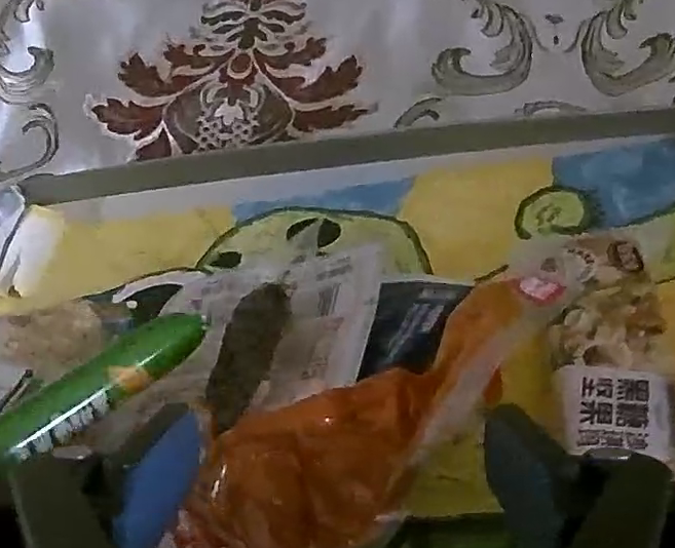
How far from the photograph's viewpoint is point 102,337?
10.76 inches

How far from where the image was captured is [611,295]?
23.0cm

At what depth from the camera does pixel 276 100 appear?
457mm

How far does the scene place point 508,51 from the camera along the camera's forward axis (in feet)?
1.45

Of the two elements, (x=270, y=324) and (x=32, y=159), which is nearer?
(x=270, y=324)

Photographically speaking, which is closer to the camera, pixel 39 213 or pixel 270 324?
pixel 270 324

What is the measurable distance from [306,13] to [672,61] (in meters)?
0.23

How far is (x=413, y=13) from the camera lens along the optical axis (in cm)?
47.3

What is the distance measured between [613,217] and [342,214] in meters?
0.12

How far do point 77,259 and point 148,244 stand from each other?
0.121ft

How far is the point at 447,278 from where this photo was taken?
0.31 metres

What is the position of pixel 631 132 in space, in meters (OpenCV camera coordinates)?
(0.141, -0.067, 0.346)

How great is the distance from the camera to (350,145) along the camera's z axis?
366 millimetres

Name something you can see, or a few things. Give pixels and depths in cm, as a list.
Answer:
- crinkled orange snack pouch (324, 473): 17.3 cm

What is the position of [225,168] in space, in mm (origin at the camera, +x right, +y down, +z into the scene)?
(-55, -52, 374)

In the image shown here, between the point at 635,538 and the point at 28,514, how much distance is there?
64 millimetres

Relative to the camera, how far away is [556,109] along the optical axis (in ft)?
1.35

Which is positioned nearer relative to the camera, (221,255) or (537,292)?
(537,292)
